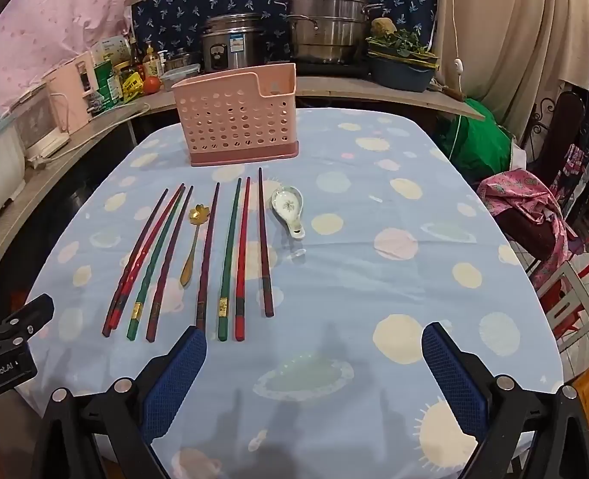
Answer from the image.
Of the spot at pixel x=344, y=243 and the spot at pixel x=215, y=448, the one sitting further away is the spot at pixel x=344, y=243.
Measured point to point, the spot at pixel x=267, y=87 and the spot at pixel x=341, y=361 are 39.7 cm apart.
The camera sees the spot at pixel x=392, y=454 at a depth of 13.0 cm.
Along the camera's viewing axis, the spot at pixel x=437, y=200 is 32.1 cm out.
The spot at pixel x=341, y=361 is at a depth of 18.7 cm.
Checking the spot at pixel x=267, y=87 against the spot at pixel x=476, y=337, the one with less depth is the spot at pixel x=476, y=337.
